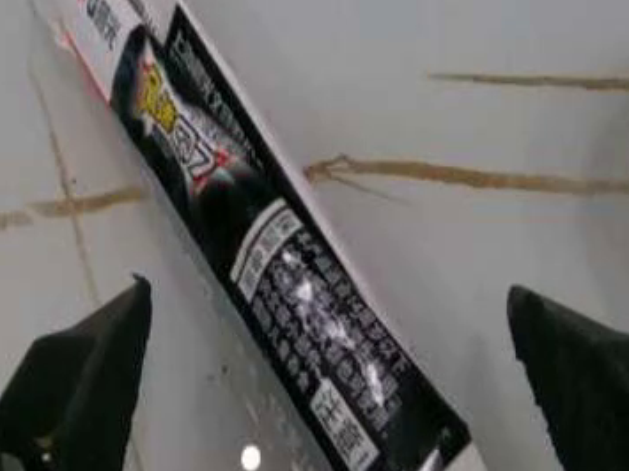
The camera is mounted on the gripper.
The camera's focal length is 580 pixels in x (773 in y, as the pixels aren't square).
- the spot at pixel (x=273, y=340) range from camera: 5 in.
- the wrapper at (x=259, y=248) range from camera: 5 in.
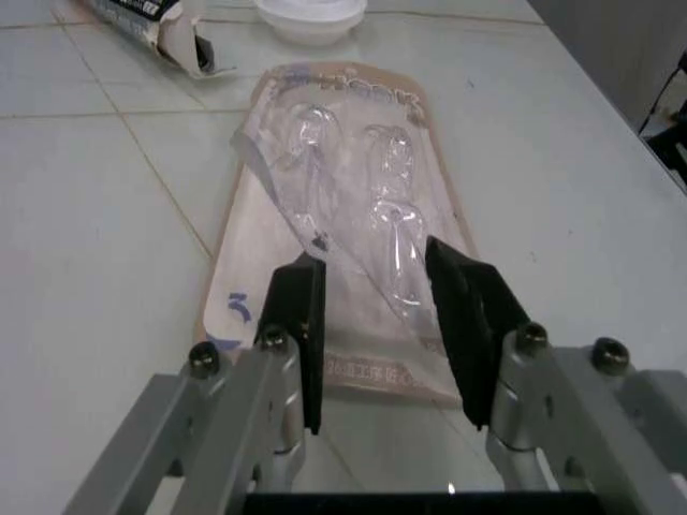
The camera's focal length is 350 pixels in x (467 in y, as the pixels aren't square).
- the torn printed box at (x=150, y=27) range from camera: 9 in.
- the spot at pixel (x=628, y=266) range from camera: 6 in.
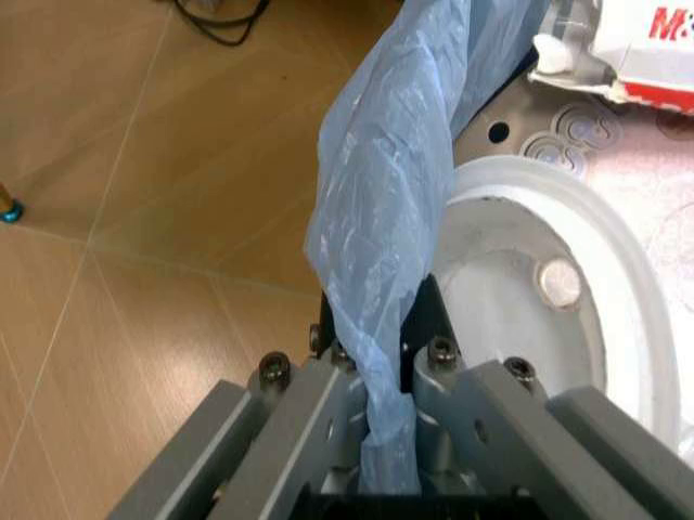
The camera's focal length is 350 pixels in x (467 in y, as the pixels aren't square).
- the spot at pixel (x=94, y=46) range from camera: 27 in.
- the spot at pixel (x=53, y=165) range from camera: 24 in.
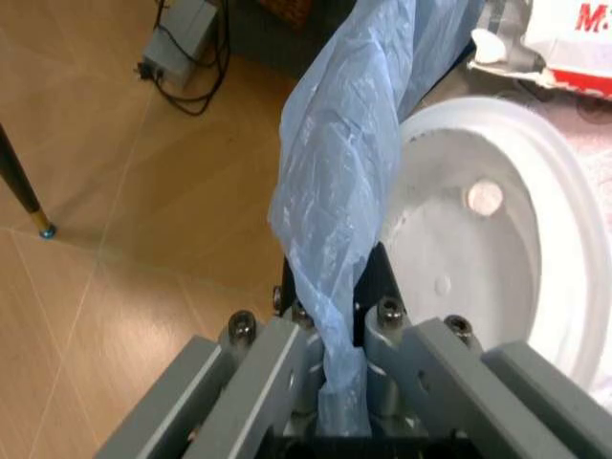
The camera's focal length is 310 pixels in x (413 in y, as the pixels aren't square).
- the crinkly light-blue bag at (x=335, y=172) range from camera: 3 in.
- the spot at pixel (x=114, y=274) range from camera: 31 in.
